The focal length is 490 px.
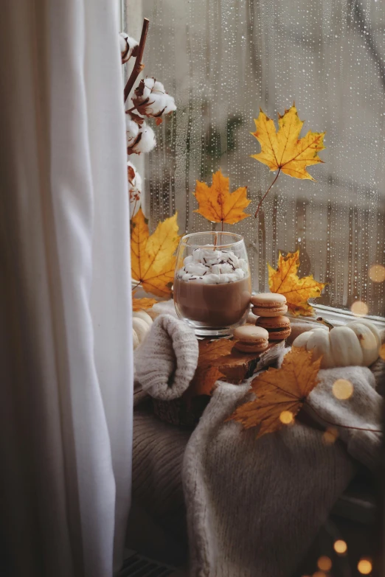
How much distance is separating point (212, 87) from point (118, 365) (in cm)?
68

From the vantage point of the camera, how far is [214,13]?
1.02 meters

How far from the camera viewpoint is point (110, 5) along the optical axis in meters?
0.59

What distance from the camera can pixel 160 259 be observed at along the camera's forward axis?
41.4 inches

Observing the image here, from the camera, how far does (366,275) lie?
3.07ft

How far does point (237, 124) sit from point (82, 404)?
2.27ft

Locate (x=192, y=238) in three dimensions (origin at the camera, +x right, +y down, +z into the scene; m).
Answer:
(0.00, -0.10, 0.96)

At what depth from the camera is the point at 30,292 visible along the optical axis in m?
0.61

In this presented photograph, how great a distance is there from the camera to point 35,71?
1.95 feet

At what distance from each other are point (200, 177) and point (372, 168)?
1.28ft

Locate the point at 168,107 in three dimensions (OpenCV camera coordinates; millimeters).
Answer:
(-46, -348, 943)

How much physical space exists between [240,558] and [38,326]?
385 mm

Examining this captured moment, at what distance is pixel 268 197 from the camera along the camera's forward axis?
103 centimetres

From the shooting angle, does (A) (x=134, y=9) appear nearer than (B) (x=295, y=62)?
No

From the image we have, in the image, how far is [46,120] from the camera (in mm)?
602

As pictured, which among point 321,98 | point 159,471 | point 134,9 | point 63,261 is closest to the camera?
point 63,261

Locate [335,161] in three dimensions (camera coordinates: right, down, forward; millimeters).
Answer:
(270, -240, 926)

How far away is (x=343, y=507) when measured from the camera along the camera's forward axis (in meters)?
0.64

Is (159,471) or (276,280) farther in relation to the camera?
(276,280)

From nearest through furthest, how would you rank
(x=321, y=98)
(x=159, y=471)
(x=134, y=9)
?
1. (x=159, y=471)
2. (x=321, y=98)
3. (x=134, y=9)

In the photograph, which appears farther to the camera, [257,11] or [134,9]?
[134,9]

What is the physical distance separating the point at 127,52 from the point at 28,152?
37cm

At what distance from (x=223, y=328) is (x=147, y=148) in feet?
1.22
